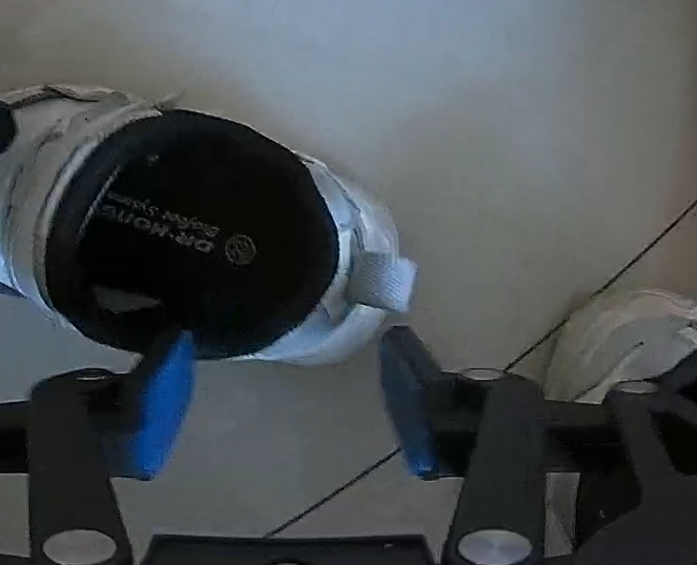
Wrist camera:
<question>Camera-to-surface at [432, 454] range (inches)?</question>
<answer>4.2</answer>
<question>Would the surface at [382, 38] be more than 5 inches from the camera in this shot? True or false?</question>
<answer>True</answer>
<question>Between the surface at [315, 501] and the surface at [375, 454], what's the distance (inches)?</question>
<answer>1.0</answer>
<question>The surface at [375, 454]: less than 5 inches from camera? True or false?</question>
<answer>False</answer>
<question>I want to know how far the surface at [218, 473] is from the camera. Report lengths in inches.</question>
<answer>9.2</answer>
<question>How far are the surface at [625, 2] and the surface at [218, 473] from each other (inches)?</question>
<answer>8.9</answer>
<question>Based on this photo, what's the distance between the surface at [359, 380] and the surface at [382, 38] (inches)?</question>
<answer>4.7</answer>
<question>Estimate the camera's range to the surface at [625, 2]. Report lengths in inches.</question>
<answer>9.4</answer>
